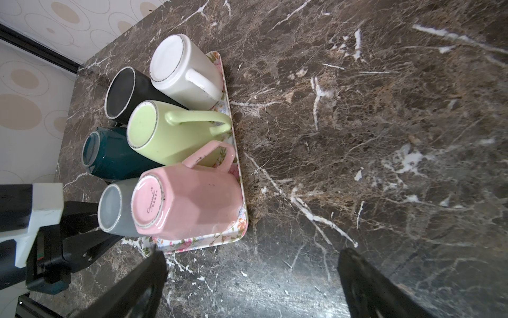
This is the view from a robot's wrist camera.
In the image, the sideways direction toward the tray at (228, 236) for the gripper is left.
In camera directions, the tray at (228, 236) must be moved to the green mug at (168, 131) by 6.5cm to the left, 12.6cm up and 3.2cm back.
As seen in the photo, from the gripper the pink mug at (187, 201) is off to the left.
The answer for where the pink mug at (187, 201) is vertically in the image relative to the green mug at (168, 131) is down.
